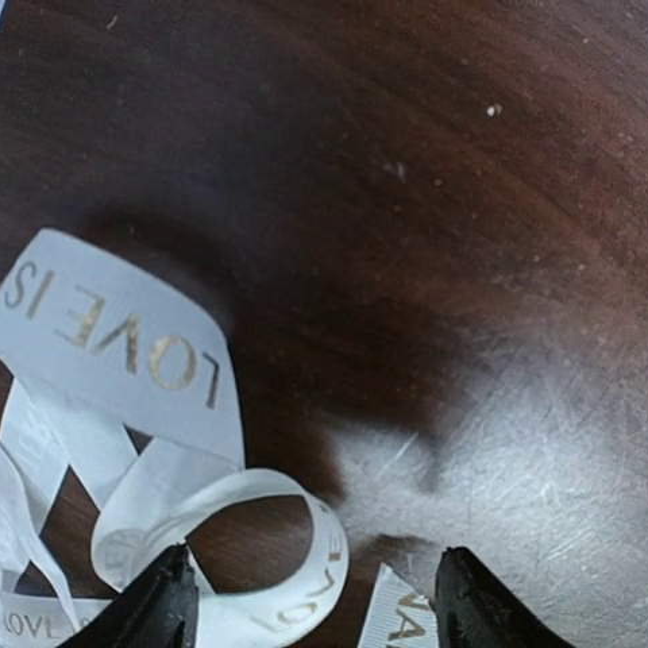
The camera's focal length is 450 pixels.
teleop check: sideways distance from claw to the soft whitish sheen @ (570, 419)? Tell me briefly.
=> Best guess: 2.4 inches right.
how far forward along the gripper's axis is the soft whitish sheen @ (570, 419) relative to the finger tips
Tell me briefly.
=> About 0.6 inches, forward only.
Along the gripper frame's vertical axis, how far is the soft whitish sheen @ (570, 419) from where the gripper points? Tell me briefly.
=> Roughly 1.2 inches up.
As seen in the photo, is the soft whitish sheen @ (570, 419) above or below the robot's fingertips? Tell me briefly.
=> The soft whitish sheen @ (570, 419) appears above the robot's fingertips in the photo.
